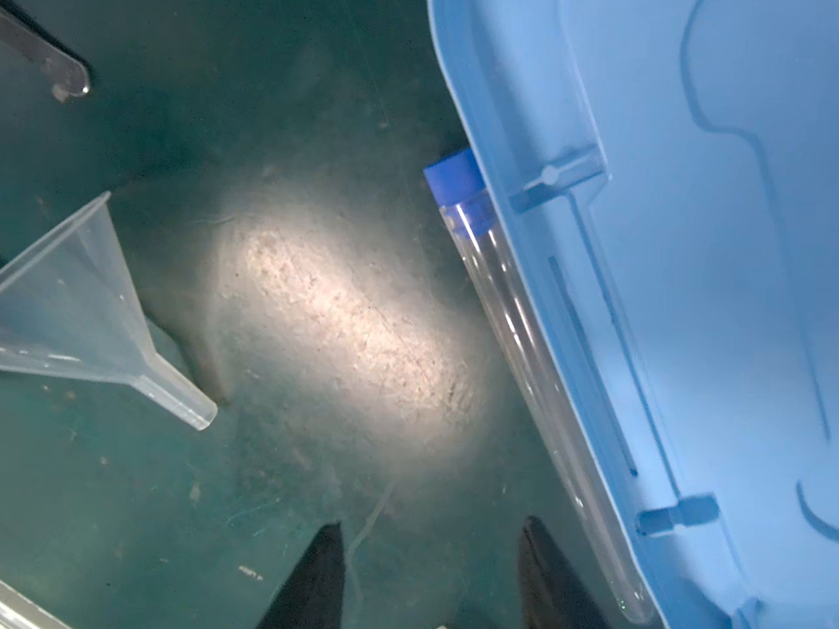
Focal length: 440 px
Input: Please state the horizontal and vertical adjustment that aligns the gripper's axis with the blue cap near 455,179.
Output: 10 millimetres to the right / 61 millimetres up
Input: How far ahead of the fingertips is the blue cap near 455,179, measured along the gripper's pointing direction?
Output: 50 millimetres
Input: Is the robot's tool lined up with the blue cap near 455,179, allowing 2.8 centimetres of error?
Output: No
